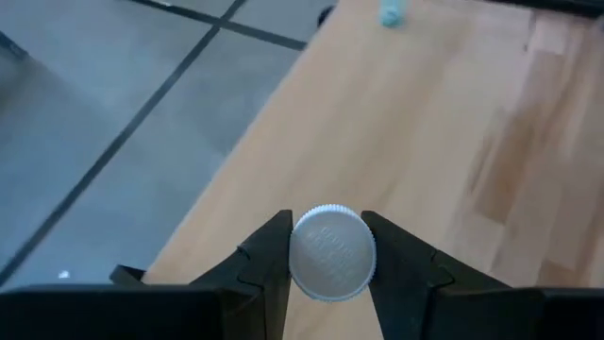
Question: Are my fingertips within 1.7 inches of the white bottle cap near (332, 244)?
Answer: yes

